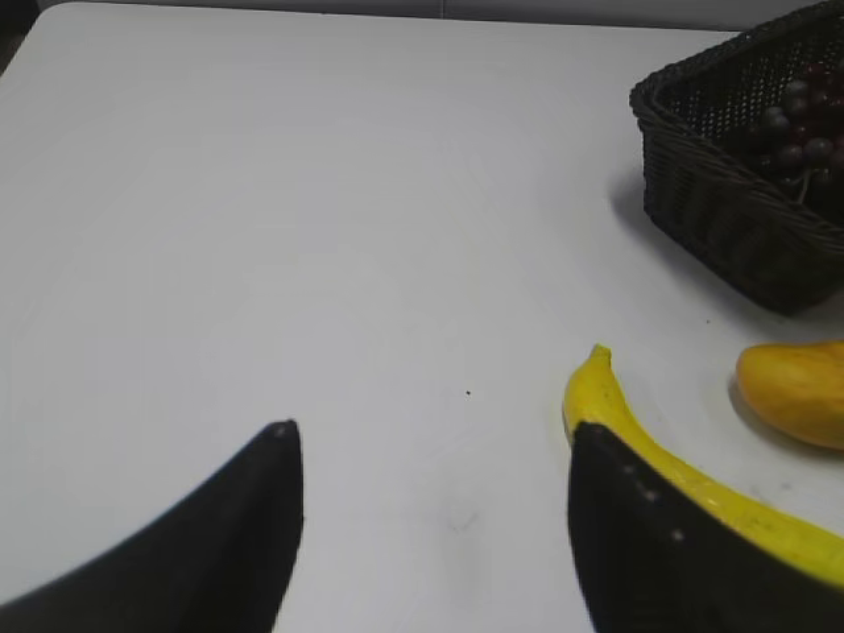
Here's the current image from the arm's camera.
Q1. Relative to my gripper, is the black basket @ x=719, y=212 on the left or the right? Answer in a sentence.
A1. Pretty sure it's right.

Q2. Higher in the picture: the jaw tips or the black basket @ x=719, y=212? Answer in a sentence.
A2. The black basket @ x=719, y=212 is higher in the picture.

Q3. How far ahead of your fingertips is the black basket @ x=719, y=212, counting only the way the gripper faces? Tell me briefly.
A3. Approximately 0.311 meters.

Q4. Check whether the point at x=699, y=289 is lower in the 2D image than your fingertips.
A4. No.

